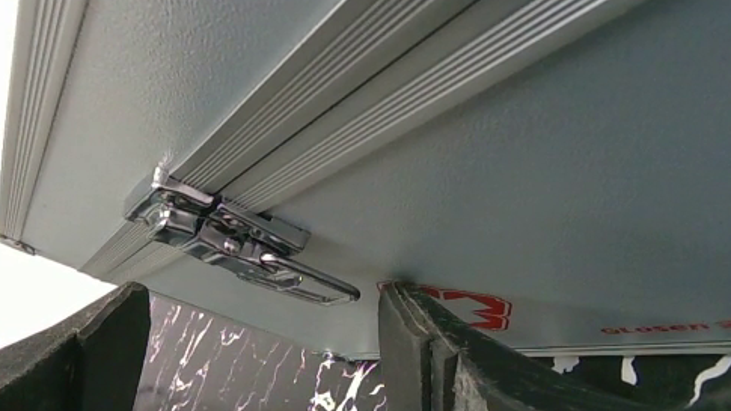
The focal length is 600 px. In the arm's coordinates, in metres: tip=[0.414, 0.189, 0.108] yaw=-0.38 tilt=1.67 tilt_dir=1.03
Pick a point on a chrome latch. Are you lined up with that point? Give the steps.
Chrome latch: at (235, 240)
Spot straight below the gripper: (262, 290)
Offset right in the picture ≈ 0.012 m, ignoring height (the point only appears left of the landing spot because of the viewpoint)
Offset up in the picture ≈ 0.000 m
Picture right, in the arm's axes = (cos(yaw), sin(yaw)) = (cos(-0.38), sin(-0.38)) = (0.929, -0.371)
Picture up, in the arm's axes = (-sin(yaw), cos(yaw)) = (0.371, 0.929)
Move = offset right · picture right + offset up · picture up = 0.012 · (0.929, -0.371) + 0.000 · (0.371, 0.929) = (0.011, -0.004) m
New position = tip + move = (0.414, 0.189) + (0.011, -0.004) = (0.425, 0.185) m
Length of the move = √(0.011² + (-0.004)²) = 0.012 m
Lined up (within 0.02 m)? 0.012 < 0.02, so yes
